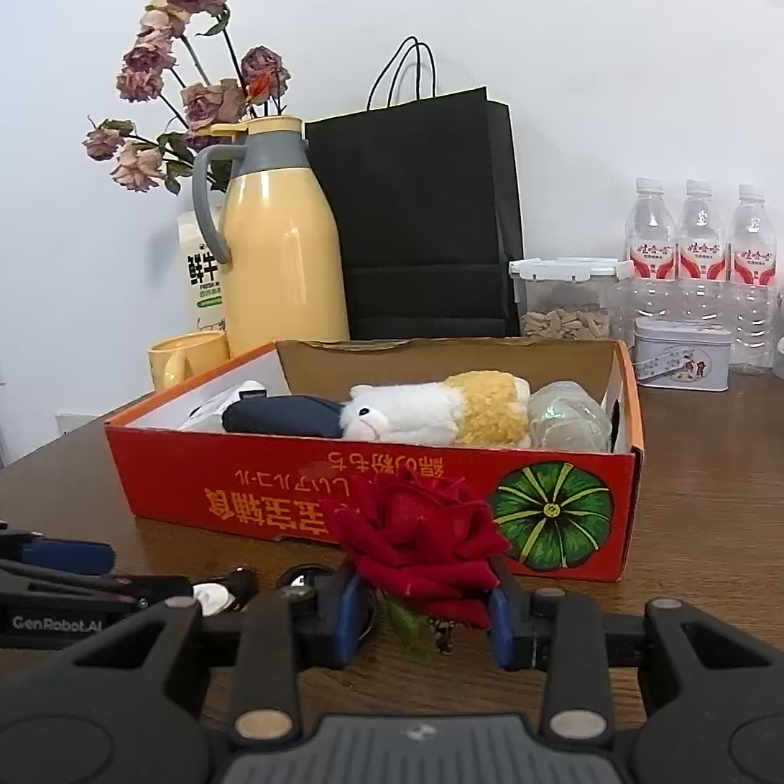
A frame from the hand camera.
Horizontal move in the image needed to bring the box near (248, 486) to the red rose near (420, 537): right.
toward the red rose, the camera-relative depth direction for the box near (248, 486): closer
